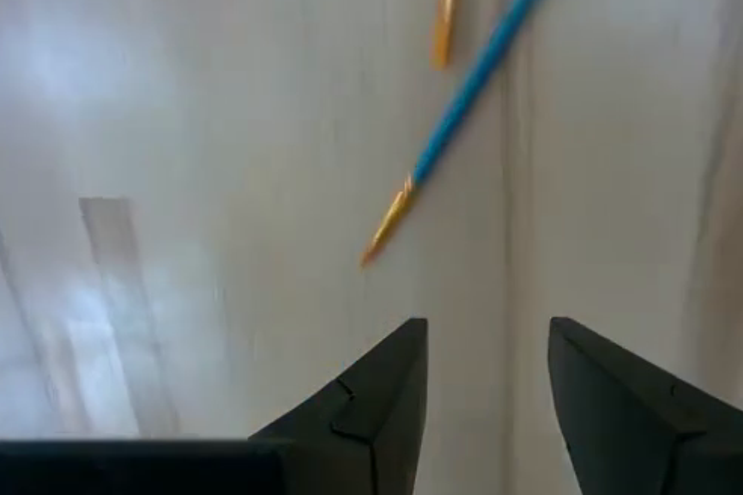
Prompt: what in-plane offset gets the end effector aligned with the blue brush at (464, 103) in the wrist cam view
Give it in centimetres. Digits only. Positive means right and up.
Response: [-0.5, 4.7]

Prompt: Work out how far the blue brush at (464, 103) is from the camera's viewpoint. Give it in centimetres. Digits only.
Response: 14.4

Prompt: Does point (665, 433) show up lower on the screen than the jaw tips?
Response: yes

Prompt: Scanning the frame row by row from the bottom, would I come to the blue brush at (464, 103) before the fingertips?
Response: no

